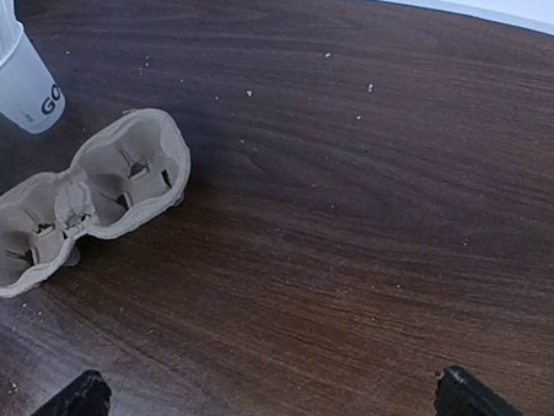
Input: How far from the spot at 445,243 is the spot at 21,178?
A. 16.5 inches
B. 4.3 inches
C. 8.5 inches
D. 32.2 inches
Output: A.
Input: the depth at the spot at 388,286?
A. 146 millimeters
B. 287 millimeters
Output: B.
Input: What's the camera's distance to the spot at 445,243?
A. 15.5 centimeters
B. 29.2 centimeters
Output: B.
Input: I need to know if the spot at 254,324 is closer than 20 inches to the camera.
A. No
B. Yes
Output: B.
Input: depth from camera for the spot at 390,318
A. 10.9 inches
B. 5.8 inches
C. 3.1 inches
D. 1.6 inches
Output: A.
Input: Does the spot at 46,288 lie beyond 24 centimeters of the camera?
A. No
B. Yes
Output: B.
